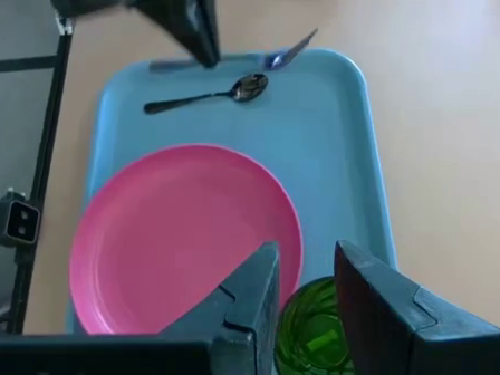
> In the camera image, does the spoon seen at (249, 87) fail to be on the gripper's left?
No
> Suppose the gripper grabbed at its current spot and missed the spoon seen at (249, 87); from the camera's view, was the spoon seen at (249, 87) to the right or left of the miss?
Left
